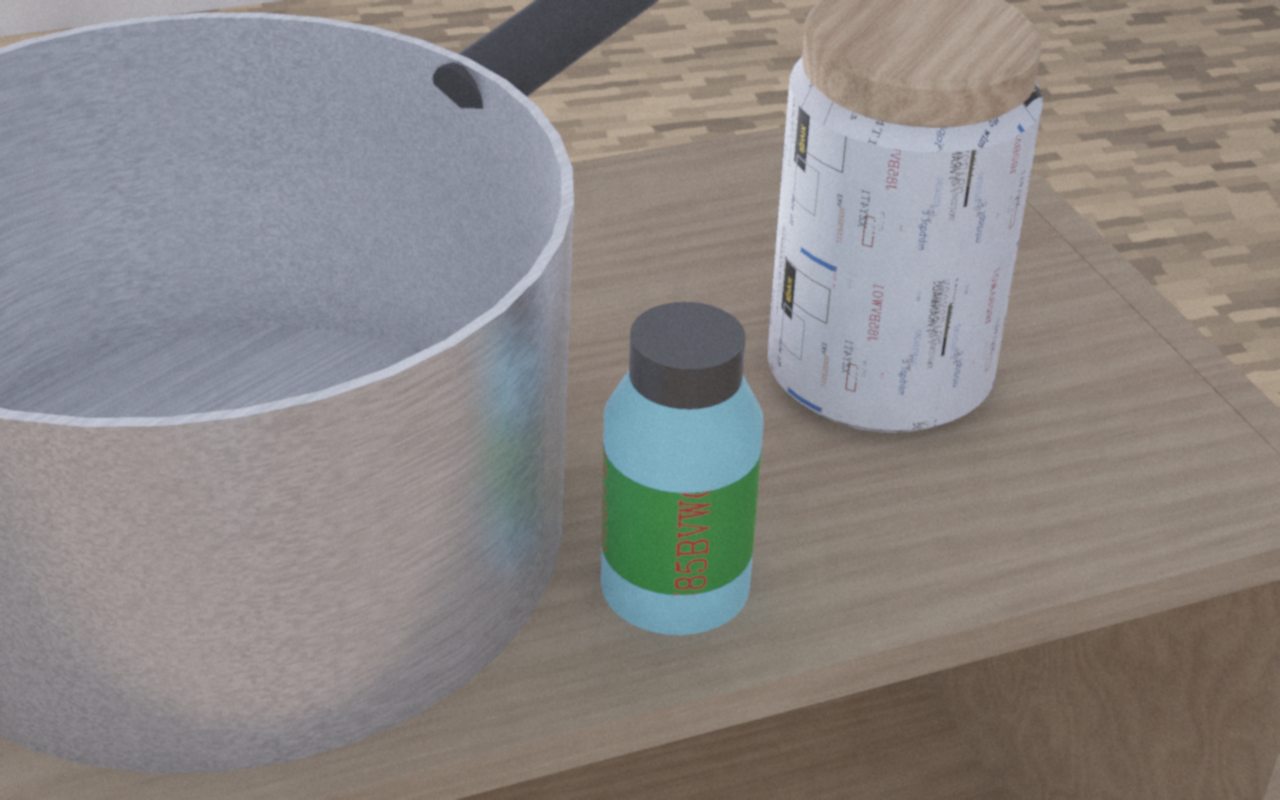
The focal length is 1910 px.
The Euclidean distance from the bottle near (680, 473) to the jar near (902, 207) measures 11.1 cm.
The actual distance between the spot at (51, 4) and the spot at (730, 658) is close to 317.5 cm.
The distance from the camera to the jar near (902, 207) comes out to 54.8 cm.
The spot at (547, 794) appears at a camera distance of 83.2 cm.
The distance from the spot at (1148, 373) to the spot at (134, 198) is 33.3 cm.
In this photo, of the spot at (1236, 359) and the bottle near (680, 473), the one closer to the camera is the bottle near (680, 473).
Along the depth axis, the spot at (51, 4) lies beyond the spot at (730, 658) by 288.6 cm.
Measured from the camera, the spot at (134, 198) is 59.7 cm away.
